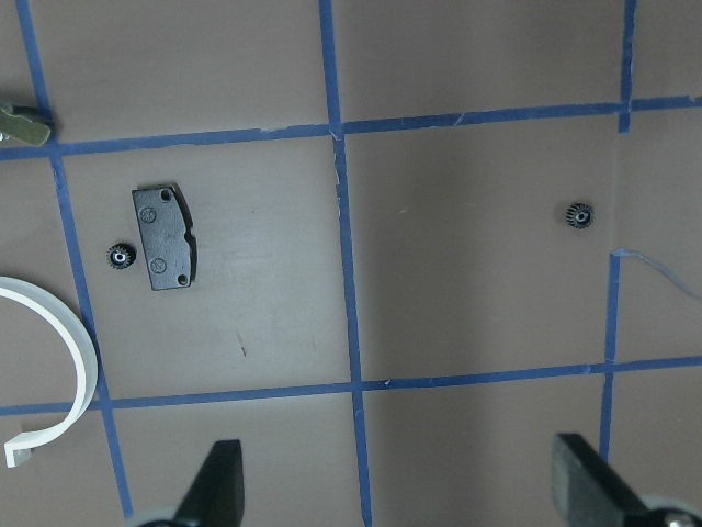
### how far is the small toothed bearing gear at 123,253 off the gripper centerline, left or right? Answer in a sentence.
To be in line with the small toothed bearing gear at 123,253, the fingertips should slide 21.5 cm to the left.

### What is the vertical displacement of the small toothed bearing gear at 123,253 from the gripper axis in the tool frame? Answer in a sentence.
To bring the jaws onto the small toothed bearing gear at 123,253 vertically in the wrist view, the gripper should travel 3.6 cm up.

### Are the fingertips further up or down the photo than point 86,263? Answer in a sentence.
In the photo, the fingertips appear further down.

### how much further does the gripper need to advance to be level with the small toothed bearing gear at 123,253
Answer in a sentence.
Counting only the direction the gripper points, the small toothed bearing gear at 123,253 is ahead of the jaw tips by 28.5 cm.

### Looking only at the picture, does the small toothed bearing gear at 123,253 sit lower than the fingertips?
No.

